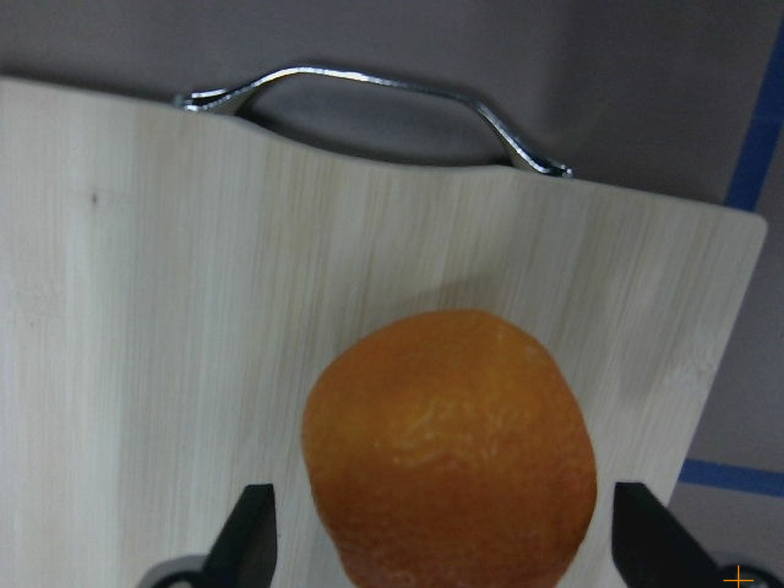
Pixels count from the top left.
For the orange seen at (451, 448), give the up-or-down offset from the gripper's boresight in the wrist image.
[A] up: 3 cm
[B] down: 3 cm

A

